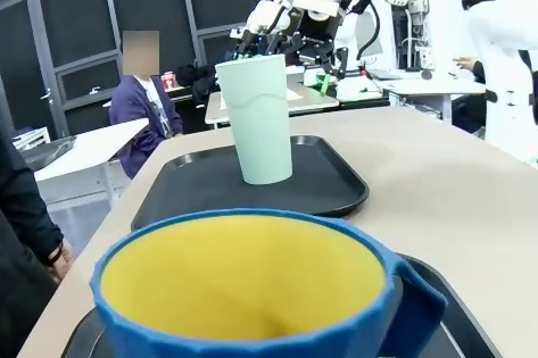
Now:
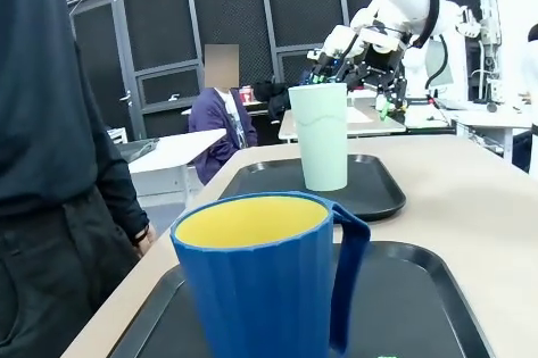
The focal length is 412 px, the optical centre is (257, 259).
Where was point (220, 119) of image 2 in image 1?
[142, 109]
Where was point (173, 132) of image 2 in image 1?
[94, 126]
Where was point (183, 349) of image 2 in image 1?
out of view
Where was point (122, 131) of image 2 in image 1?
[43, 130]
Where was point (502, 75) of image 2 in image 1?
[431, 42]
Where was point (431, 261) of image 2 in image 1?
[424, 276]
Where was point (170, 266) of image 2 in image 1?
[82, 309]
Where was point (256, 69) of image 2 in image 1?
[177, 54]
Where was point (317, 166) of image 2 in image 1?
[256, 153]
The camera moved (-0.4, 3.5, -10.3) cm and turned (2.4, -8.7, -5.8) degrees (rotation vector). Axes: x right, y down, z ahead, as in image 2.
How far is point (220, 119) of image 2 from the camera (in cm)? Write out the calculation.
Same point in image 1: (142, 109)
Lens distortion: too large to triangulate
Depth ≈ 224.6 cm
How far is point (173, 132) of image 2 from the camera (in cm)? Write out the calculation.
Same point in image 1: (94, 126)
Lens distortion: too large to triangulate
Depth ≈ 471.7 cm
